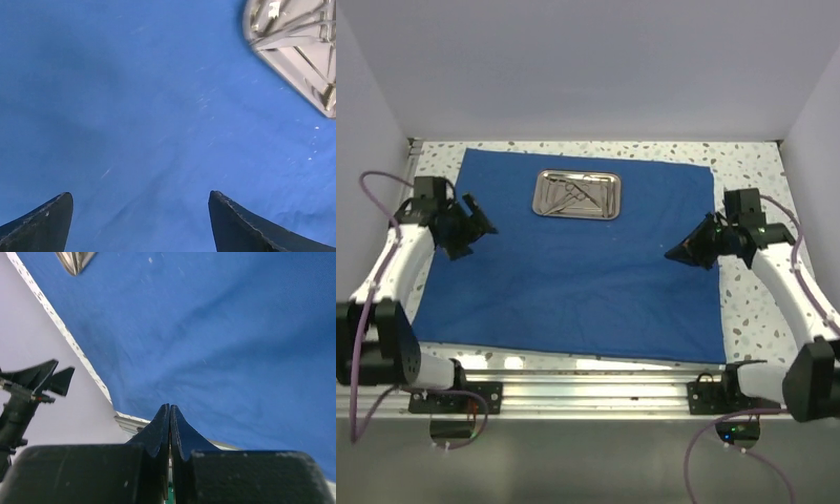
How much more must the gripper move forward for its fingers to be level with the cloth at column 103, row 106? Measure in inches. Leave out the unit.
Answer:
4.0
From the tips of the fingers, how far forward along the approach axis is the tray at column 318, row 43? Measure in inches. Leave out the unit.
Answer:
8.6
Which way is the cloth at column 103, row 106, left or right of the gripper jaws?
Answer:
left
Which side of the fingers is the tray at column 318, row 43 on, and how far over? Measure in inches.
Answer:
7.8 right
